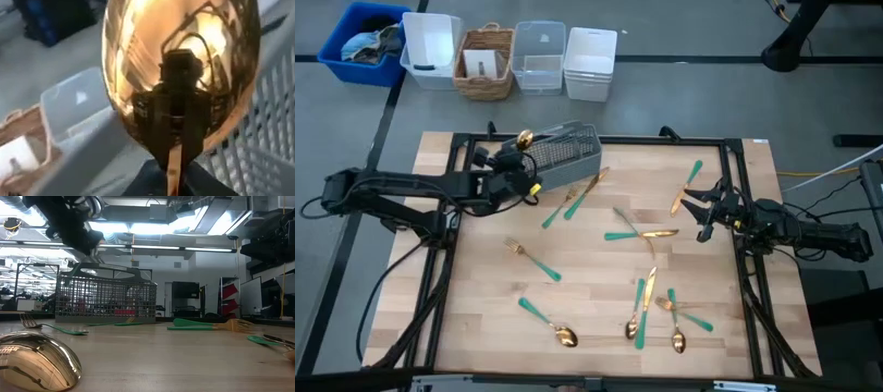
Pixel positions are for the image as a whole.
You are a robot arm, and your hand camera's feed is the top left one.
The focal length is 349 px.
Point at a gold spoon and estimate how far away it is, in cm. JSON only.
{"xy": [180, 29], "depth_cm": 9.2}
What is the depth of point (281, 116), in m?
0.264
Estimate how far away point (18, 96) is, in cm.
237.5
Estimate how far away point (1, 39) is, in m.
3.220
